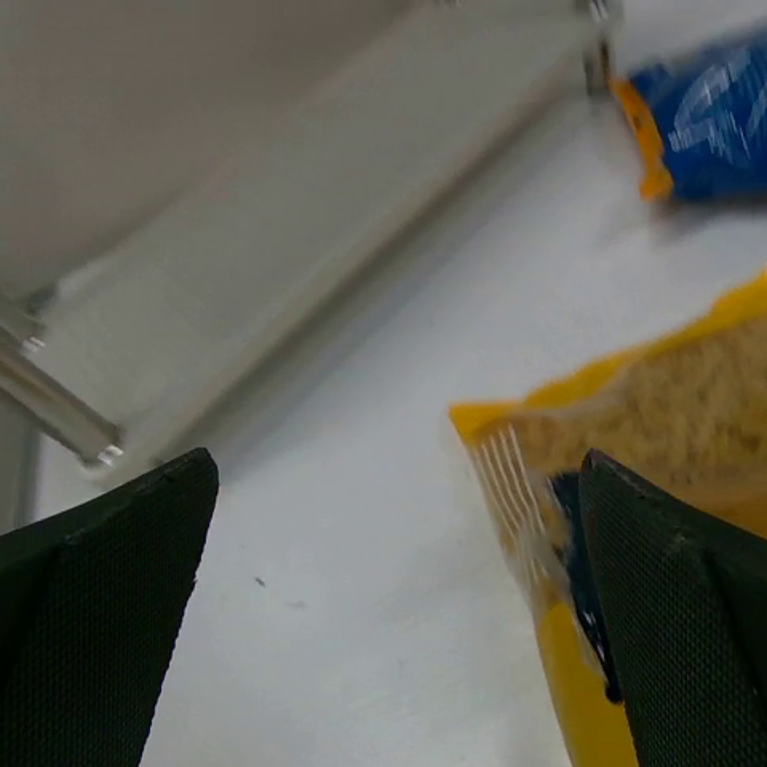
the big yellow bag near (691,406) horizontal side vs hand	right
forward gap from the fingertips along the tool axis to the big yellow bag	9 cm
